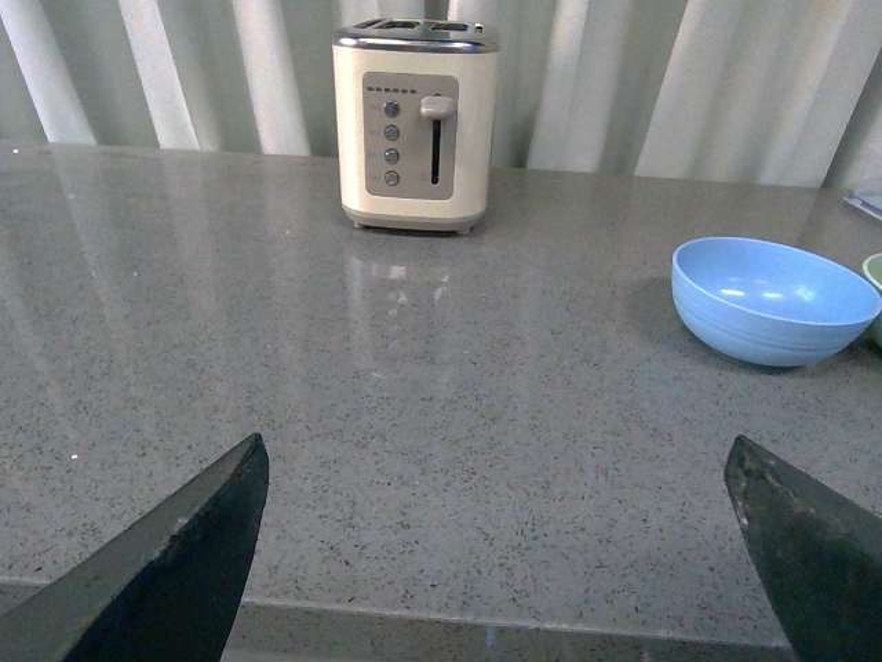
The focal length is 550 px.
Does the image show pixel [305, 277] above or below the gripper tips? In the image, pixel [305, 277] is above the gripper tips.
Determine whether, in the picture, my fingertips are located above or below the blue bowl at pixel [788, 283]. In the picture, the fingertips are below the blue bowl at pixel [788, 283].
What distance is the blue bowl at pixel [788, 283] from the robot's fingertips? Something like 42.6 cm.
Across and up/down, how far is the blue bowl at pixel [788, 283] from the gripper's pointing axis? It's 26.6 cm right and 10.7 cm down in the gripper's frame.
